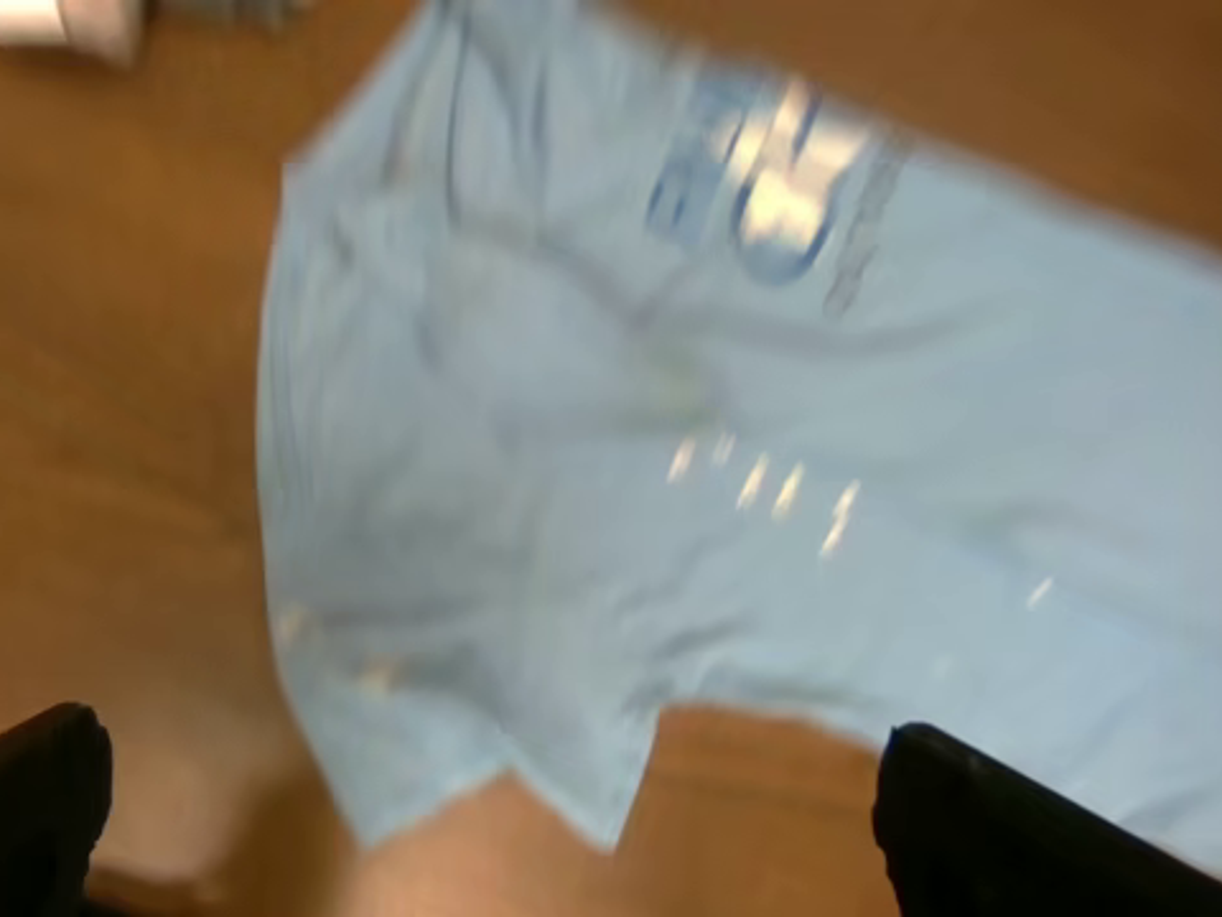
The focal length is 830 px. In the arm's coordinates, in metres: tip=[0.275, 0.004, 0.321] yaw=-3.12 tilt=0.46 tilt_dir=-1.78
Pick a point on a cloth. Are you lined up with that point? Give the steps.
Cloth: at (770, 424)
Spot straight below the gripper: (425, 519)
Gap right in the image: about 0.179 m
Gap up in the image: about 0.050 m
Image right, in the arm's axes = (cos(yaw), sin(yaw)) = (cos(-3.12), sin(-3.12)) = (-1.000, -0.022)
Image up, in the arm's axes = (-sin(yaw), cos(yaw)) = (0.022, -1.000)
Move = gap right * image right + gap up * image up = 0.179 * (-1.000, -0.022) + 0.050 * (0.022, -1.000) = (-0.178, -0.054) m
New position = tip + move = (0.275, 0.004) + (-0.178, -0.054) = (0.097, -0.050) m
Distance to move = sqrt((-0.178)^2 + (-0.054)^2) = 0.186 m
Lined up (within 0.02 m)? 0.186 >= 0.02, so no
